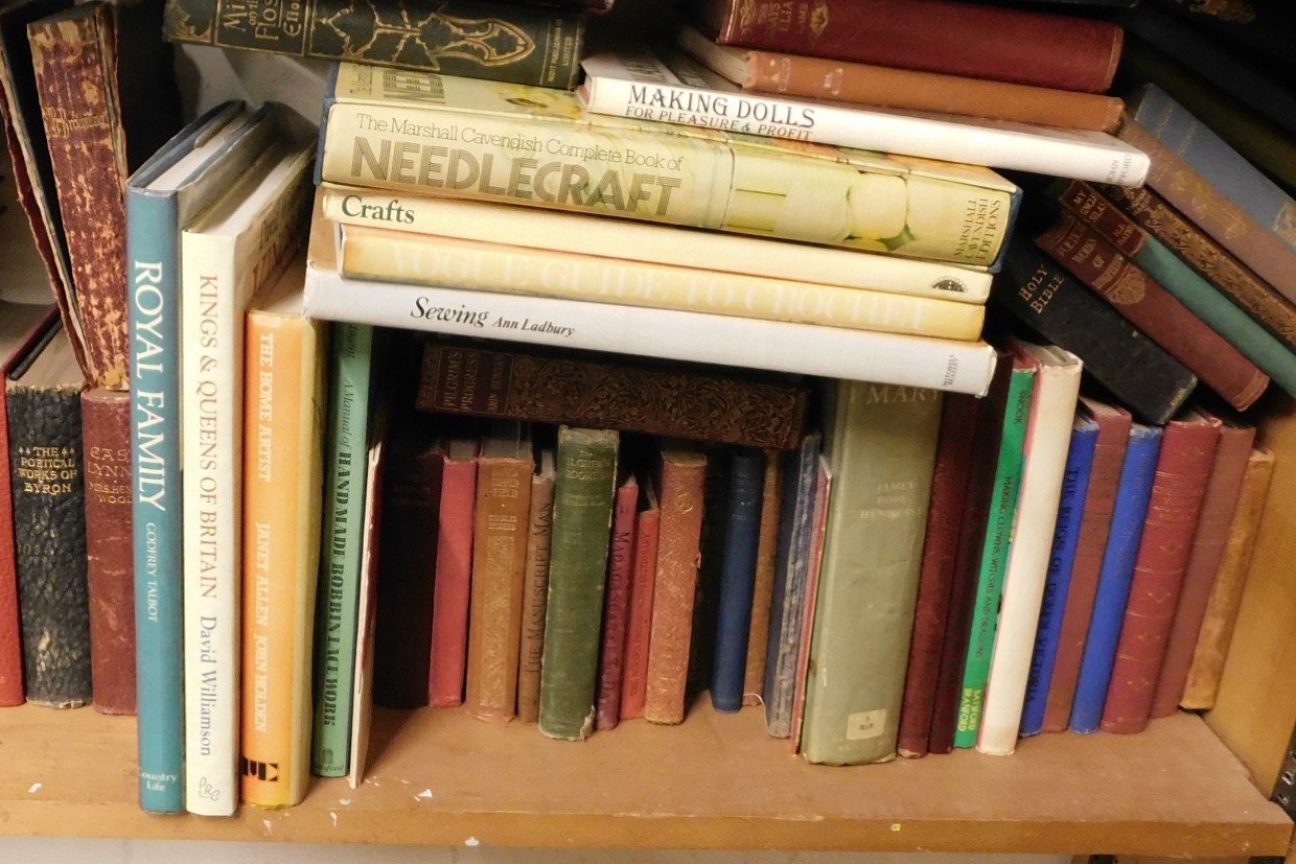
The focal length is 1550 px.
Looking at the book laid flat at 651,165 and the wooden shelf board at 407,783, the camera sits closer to the book laid flat.
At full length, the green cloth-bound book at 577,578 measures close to 0.15 metres.
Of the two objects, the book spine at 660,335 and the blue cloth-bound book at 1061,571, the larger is the book spine.
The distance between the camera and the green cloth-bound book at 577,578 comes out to 0.76 metres.
